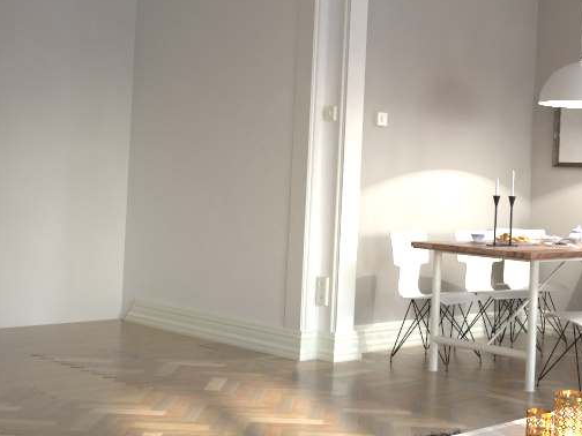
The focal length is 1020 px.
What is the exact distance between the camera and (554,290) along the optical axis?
692 cm

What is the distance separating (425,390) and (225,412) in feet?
3.80

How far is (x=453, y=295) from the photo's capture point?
6.12 m

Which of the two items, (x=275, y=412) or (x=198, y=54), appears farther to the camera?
(x=198, y=54)

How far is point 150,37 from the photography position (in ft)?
24.5

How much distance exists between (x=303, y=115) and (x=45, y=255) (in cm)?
224

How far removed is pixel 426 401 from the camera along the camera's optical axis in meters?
5.12

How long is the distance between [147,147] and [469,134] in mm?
2311

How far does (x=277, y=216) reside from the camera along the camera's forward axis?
639 centimetres

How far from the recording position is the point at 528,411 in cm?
237

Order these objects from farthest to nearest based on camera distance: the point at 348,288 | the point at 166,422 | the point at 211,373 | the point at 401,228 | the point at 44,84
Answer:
the point at 44,84, the point at 401,228, the point at 348,288, the point at 211,373, the point at 166,422

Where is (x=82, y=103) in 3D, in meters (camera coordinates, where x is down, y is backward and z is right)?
(-0.82, -7.40, -1.46)

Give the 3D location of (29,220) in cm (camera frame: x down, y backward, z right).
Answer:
(1, -721, -176)

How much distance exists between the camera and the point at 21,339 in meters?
6.68

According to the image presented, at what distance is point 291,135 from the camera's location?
6300mm

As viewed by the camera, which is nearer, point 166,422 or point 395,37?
point 166,422

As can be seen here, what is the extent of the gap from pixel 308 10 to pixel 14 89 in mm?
2177

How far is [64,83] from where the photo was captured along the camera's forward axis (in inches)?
287

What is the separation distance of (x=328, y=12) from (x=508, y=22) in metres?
1.81

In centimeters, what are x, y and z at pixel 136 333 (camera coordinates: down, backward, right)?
(77, -703, -101)

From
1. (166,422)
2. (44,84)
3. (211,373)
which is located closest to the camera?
(166,422)

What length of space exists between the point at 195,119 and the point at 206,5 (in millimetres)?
779
